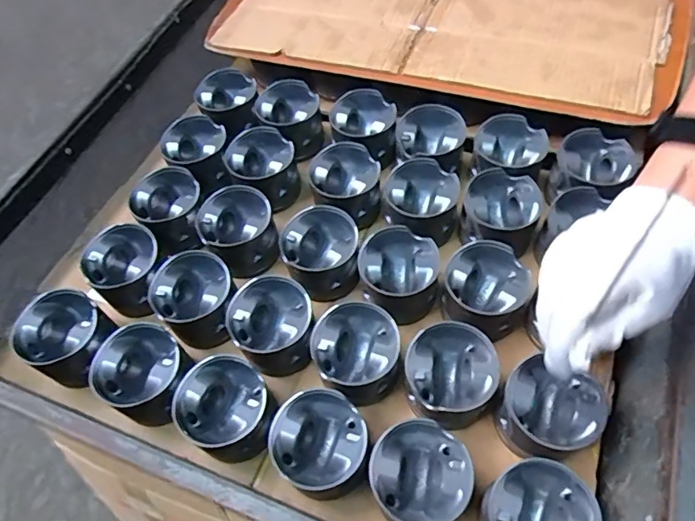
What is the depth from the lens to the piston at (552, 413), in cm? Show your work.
Edge pixels: (495, 412), (609, 412)
Real span across the line of sight ≈ 10.9 cm
Span in the image = 609 − 495 = 114 px
Focal length ≈ 510 px
Depth = focal length × real span ÷ span in the image = 510 × 10.9 ÷ 114 = 48.8 cm
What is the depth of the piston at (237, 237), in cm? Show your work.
Edge pixels: (236, 184), (236, 278)
Real span across the line of sight ≈ 11.6 cm
Span in the image = 278 − 184 = 94 px
Depth = focal length × real span ÷ span in the image = 510 × 11.6 ÷ 94 = 62.9 cm
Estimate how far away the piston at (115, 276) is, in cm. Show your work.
Edge pixels: (125, 223), (126, 316)
Real span across the line of sight ≈ 11.2 cm
Span in the image = √((126 − 125)² + (316 − 223)²) = 93 px
Depth = focal length × real span ÷ span in the image = 510 × 11.2 ÷ 93 = 61.4 cm
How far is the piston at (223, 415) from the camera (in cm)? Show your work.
Edge pixels: (226, 354), (226, 462)
Real span across the line of sight ≈ 11.1 cm
Span in the image = 462 − 354 = 108 px
Depth = focal length × real span ÷ span in the image = 510 × 11.1 ÷ 108 = 52.4 cm
